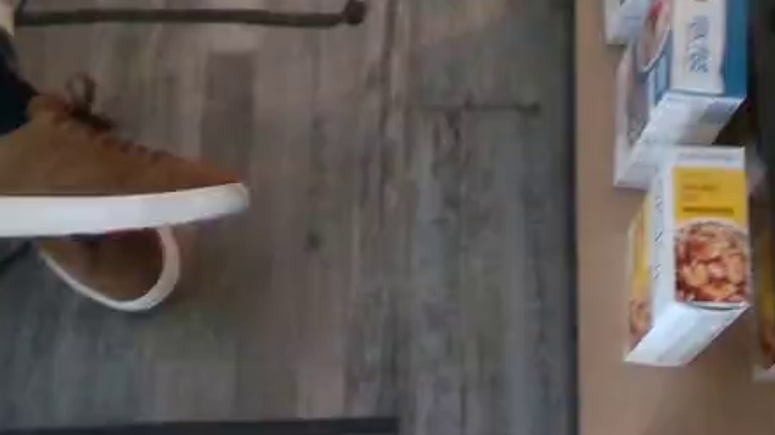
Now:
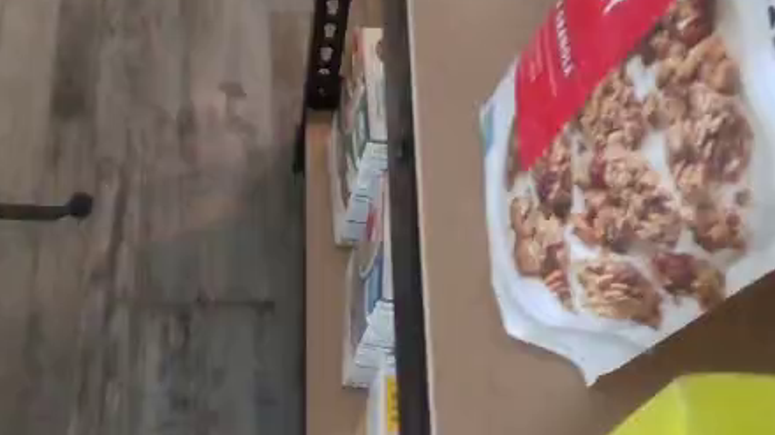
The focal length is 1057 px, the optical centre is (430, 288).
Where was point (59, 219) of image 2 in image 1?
[335, 25]
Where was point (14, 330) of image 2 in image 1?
[300, 131]
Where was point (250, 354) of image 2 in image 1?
[518, 157]
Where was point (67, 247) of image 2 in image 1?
[344, 52]
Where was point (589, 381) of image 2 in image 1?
out of view
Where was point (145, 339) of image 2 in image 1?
[418, 141]
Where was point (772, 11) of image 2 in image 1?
out of view
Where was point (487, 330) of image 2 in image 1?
out of view
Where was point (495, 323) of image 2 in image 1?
out of view
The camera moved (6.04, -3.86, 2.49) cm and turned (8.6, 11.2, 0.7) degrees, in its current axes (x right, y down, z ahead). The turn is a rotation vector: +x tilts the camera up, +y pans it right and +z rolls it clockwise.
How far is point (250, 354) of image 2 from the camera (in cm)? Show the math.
Match in image 1: (518, 157)
Lens distortion: small
Corrected for the turn = (518, 157) rotated by (-8.6, -11.2, -0.7) degrees = (310, 317)
Shift in x = 310 - 250 = 60 px
Pixels from centre = 310 - 430 = -120 px
Depth = (focal length · move right - pixels from centre · move ahead) / shift = (1057 · 6.04 - (-120) · 2.49) / 60 = (6384.28 - (-298.8)) / 60 = 6683.08 / 60 = 111.4 cm
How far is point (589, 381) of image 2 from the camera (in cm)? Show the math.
Match in image 1: out of view, so can't triangulate
Estimated depth ≈ 36.7 cm
